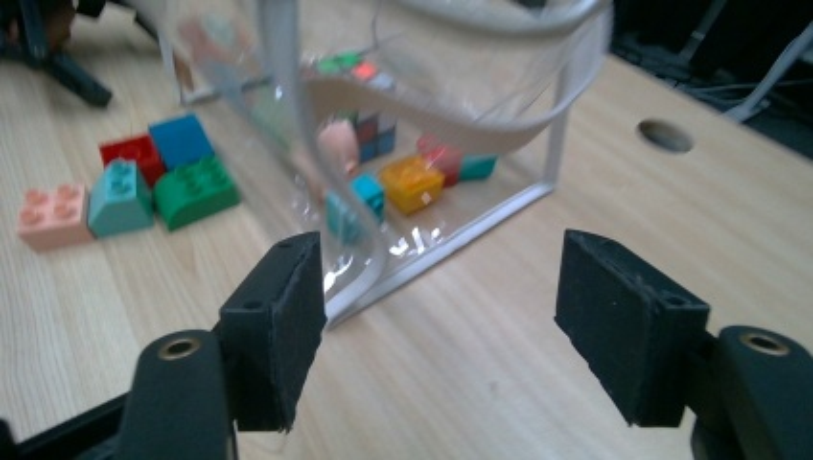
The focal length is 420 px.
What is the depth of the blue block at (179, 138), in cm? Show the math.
True size ≈ 3.0 cm
Endpoints: (171, 121), (192, 162)
Size in the image = √((192 - 171)² + (162 - 121)²) = 46 px
Depth = focal length × true size / size in the image = 420 × 3.0 / 46 = 27.4 cm
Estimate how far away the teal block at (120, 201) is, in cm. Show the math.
True size ≈ 4.5 cm
Endpoints: (120, 160), (120, 232)
Size in the image = 232 - 160 = 72 px
Depth = focal length × true size / size in the image = 420 × 4.5 / 72 = 26.2 cm
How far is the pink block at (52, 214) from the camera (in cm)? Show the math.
True size ≈ 3.3 cm
Endpoints: (49, 193), (58, 246)
Size in the image = √((58 - 49)² + (246 - 193)²) = 54 px
Depth = focal length × true size / size in the image = 420 × 3.3 / 54 = 25.7 cm
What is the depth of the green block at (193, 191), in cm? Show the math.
True size ≈ 4.7 cm
Endpoints: (158, 206), (229, 177)
Size in the image = √((229 - 158)² + (206 - 177)²) = 77 px
Depth = focal length × true size / size in the image = 420 × 4.7 / 77 = 25.6 cm
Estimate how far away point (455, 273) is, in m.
0.264
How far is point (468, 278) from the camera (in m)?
0.262
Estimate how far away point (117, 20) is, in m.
0.426
